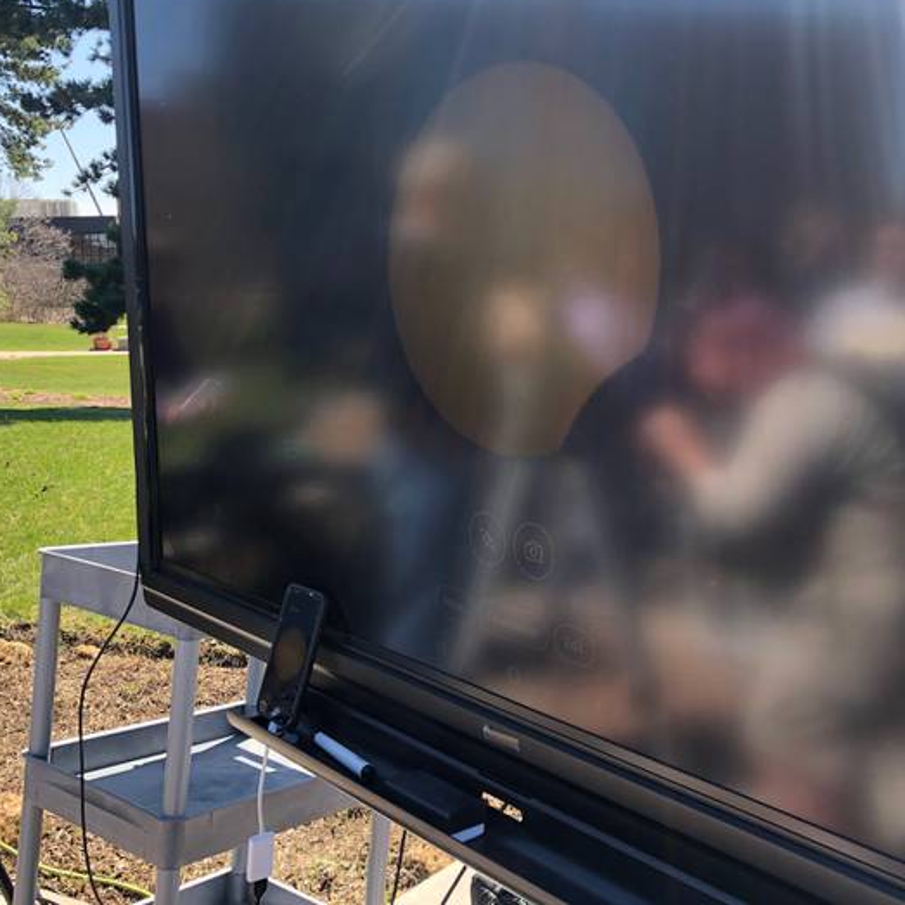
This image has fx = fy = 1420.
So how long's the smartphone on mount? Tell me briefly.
I make the smartphone on mount about 0.5 ft.
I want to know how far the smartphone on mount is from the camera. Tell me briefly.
About 4.5 ft from the camera.
